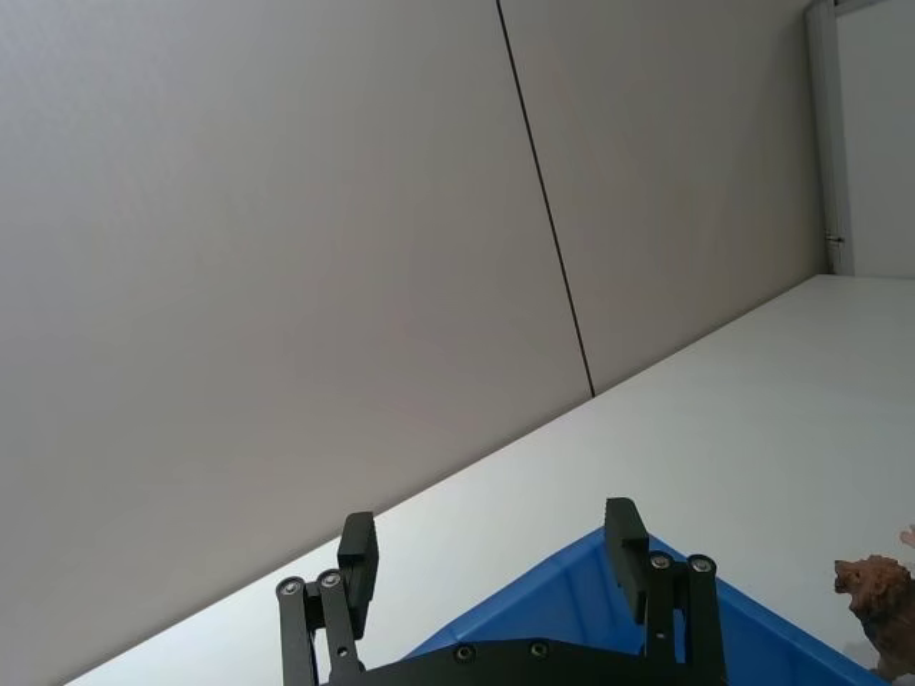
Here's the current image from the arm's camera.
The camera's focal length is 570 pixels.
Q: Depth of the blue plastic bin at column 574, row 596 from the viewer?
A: 12.7 inches
